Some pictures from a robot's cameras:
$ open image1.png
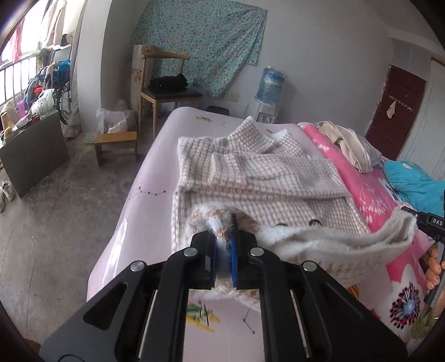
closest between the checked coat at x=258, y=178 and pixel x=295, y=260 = Pixel x=295, y=260
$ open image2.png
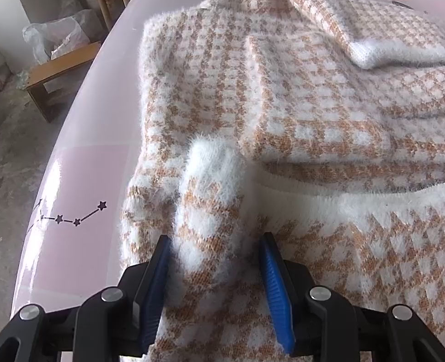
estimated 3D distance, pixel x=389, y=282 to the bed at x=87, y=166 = 183 mm
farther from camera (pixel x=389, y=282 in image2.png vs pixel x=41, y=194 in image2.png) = Pixel x=41, y=194 in image2.png
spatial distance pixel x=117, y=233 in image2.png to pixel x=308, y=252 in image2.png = 99 mm
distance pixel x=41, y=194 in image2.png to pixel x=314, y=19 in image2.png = 250 mm
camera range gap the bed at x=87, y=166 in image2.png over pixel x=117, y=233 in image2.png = 25 mm
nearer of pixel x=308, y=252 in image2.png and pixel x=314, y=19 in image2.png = Pixel x=308, y=252 in image2.png
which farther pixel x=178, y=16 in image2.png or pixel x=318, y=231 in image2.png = Pixel x=178, y=16 in image2.png
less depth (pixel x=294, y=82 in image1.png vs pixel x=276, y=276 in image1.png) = Pixel x=276, y=276 in image1.png
